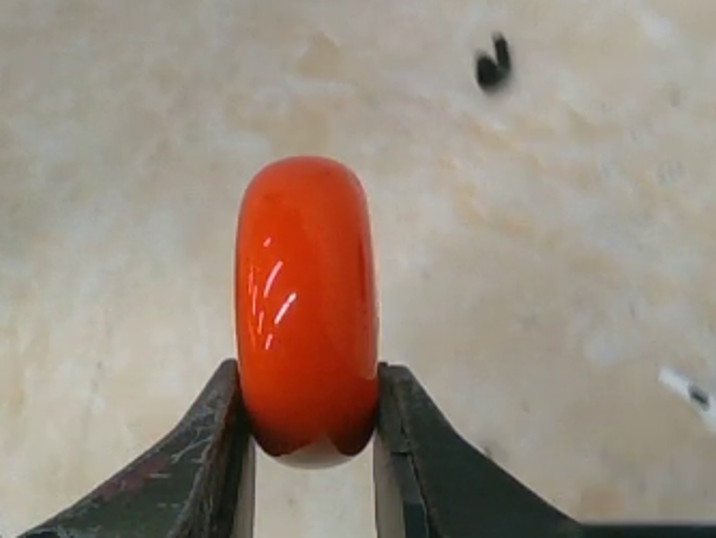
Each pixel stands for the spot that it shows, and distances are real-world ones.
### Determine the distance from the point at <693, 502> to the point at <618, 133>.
15.2 cm

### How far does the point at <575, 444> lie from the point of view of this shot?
28.8 cm

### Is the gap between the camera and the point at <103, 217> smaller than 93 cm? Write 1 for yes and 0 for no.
1

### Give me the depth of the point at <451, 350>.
32.3 cm

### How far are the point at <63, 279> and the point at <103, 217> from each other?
3.8 cm

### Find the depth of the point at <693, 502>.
26.5 cm

